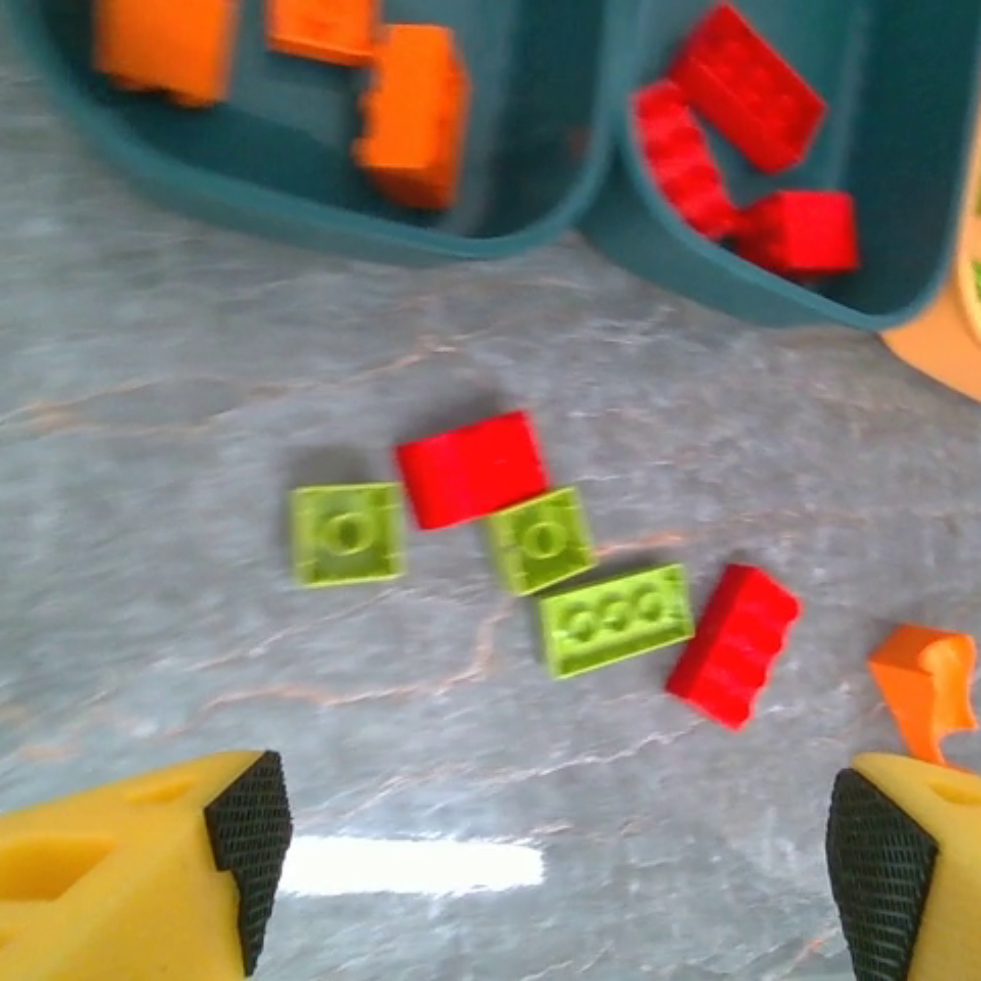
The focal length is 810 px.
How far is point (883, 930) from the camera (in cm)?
8.0
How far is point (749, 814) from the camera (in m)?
0.364
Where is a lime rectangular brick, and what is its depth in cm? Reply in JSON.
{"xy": [632, 614], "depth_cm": 32.1}
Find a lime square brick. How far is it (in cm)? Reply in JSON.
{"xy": [346, 522], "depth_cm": 26.2}
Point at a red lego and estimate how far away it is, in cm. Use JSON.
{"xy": [728, 70], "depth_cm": 32.6}
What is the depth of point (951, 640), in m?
0.379
